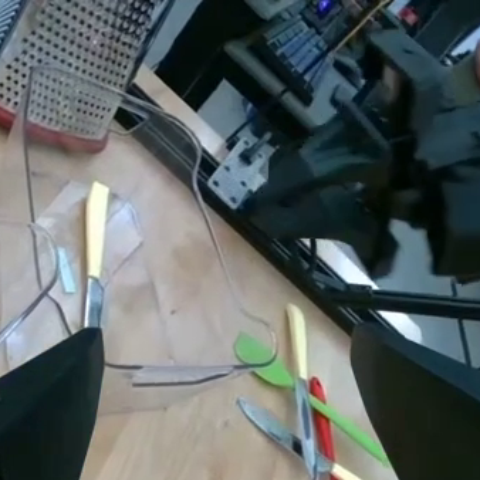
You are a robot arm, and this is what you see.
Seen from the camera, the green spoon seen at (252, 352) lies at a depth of 468mm.
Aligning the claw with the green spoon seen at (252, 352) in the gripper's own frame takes 61mm to the right and 193mm down.
